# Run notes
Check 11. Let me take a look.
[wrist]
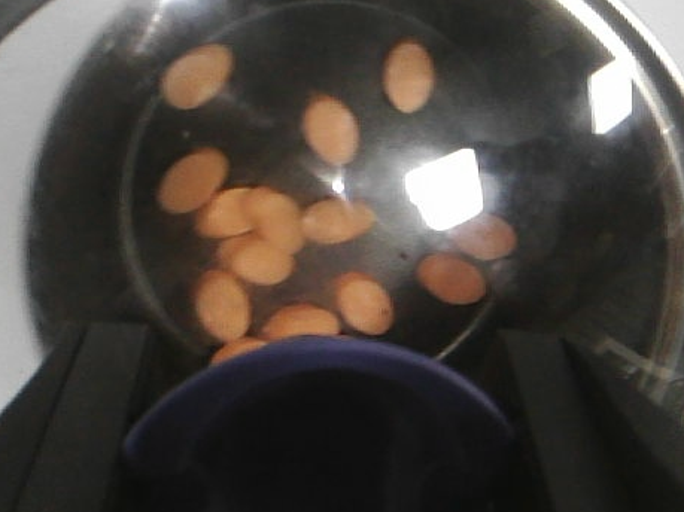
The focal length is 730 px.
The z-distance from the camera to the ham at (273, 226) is 26.2 cm.
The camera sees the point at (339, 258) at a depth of 27.0 cm.
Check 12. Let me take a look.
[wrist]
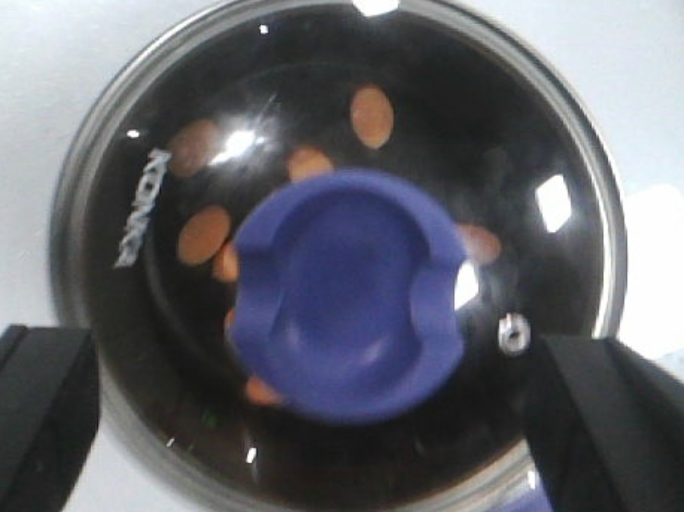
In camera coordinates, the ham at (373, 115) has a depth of 29.9 cm.
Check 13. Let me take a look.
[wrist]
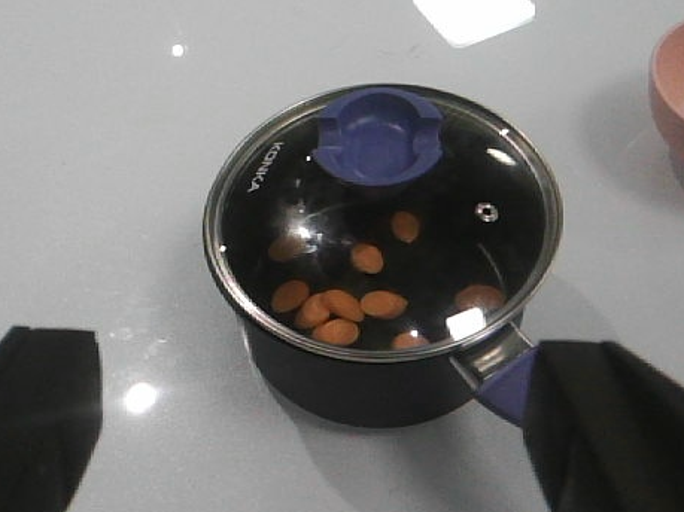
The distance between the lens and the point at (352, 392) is 35.1 cm.
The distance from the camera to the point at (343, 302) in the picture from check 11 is 27.4 cm.
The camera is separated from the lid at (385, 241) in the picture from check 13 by 39.5 cm.
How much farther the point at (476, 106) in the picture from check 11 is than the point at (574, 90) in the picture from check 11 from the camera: 3.9 cm.
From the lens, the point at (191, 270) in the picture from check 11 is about 26.6 cm away.
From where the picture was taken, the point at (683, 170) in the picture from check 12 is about 31.3 cm away.
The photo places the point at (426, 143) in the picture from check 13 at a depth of 32.0 cm.
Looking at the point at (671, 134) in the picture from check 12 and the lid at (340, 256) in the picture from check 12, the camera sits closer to the lid at (340, 256) in the picture from check 12.
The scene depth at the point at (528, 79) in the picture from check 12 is 21.8 cm.
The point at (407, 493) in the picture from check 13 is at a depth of 37.1 cm.
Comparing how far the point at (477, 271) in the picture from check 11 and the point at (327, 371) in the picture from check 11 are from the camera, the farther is the point at (477, 271) in the picture from check 11.
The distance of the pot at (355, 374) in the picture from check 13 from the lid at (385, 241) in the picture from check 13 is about 8.9 cm.
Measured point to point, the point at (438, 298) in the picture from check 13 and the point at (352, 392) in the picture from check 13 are 8.4 cm apart.
